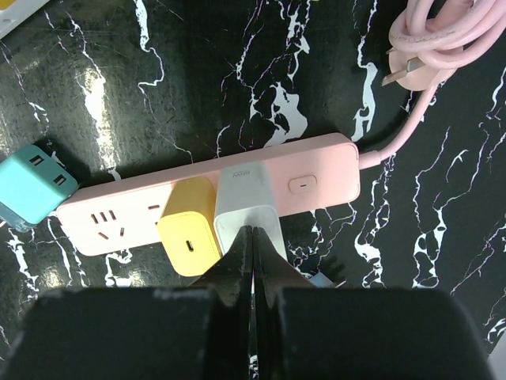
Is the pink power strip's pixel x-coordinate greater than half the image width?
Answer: no
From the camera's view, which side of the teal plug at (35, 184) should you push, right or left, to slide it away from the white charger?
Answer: right
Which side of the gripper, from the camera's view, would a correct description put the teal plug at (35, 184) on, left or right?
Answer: left
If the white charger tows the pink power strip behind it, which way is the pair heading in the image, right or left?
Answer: right
